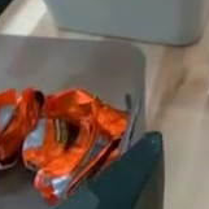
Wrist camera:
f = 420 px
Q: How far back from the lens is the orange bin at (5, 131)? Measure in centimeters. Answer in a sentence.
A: From where the picture was taken, the orange bin at (5, 131) is about 36.6 centimeters away.
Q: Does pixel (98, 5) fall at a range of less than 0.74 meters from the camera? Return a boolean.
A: True
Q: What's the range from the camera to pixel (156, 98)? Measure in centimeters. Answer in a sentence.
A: Relative to the camera, pixel (156, 98) sits at a depth of 40.8 centimeters.
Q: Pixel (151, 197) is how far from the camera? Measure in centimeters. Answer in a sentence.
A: Pixel (151, 197) is at a depth of 8.3 centimeters.
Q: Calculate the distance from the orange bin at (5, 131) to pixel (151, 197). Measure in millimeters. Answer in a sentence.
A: The straight-line distance between the orange bin at (5, 131) and pixel (151, 197) is 296 millimeters.
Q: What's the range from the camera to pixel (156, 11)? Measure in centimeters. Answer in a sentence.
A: From the lens, pixel (156, 11) is about 41.1 centimeters away.
